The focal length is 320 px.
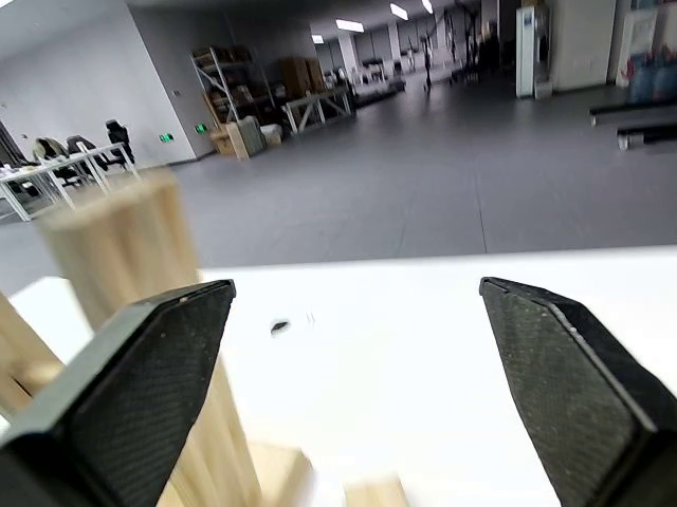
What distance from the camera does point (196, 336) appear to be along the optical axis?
0.079 m

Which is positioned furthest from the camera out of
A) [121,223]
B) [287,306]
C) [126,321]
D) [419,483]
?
[287,306]

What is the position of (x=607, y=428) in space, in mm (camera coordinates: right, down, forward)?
(43, 27, 54)

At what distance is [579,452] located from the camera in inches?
2.40

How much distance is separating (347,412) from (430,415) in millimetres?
71

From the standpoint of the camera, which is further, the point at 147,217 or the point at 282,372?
the point at 282,372

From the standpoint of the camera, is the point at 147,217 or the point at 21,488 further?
the point at 147,217

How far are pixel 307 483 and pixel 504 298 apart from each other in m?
0.230

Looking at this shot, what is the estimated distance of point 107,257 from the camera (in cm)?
10.1

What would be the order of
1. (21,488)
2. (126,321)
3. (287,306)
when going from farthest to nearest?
1. (287,306)
2. (126,321)
3. (21,488)

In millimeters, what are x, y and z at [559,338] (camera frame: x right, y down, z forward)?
(42, 14, 65)

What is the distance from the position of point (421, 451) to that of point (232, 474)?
135 millimetres

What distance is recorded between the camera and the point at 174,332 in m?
0.070

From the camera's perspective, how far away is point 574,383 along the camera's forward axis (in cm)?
6.1

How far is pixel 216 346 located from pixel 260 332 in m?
0.327

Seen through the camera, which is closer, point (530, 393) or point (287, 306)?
point (530, 393)

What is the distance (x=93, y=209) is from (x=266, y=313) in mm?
349

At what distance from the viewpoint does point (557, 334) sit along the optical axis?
65 mm

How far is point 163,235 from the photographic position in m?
0.114

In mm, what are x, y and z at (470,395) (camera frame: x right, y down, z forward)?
(99, 106, 271)

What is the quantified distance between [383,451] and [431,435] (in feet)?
0.128

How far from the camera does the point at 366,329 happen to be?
1.200 feet

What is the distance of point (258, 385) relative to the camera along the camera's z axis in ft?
1.088
